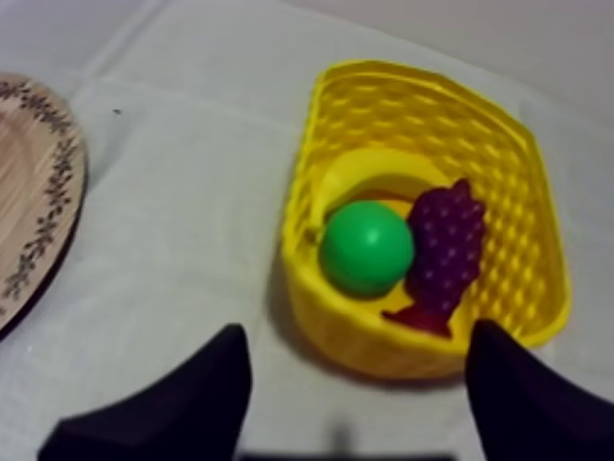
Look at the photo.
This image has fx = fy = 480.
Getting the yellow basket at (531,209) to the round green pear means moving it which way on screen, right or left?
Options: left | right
left
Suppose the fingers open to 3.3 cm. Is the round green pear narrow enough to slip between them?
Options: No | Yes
No
